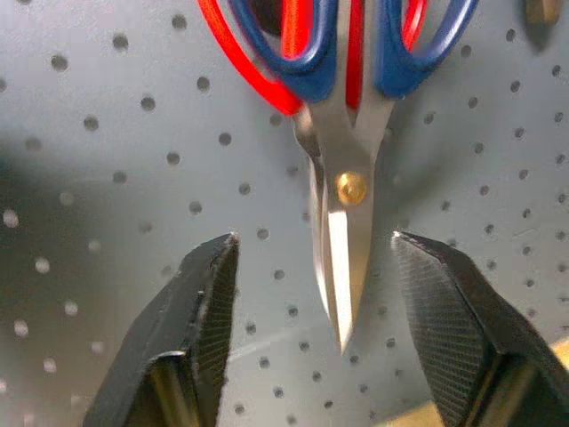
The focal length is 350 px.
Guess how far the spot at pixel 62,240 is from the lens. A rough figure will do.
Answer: 15 cm
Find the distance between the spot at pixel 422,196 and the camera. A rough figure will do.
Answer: 18 cm
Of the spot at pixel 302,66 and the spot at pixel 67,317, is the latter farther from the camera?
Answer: yes
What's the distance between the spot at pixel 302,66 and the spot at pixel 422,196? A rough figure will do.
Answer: 11 cm
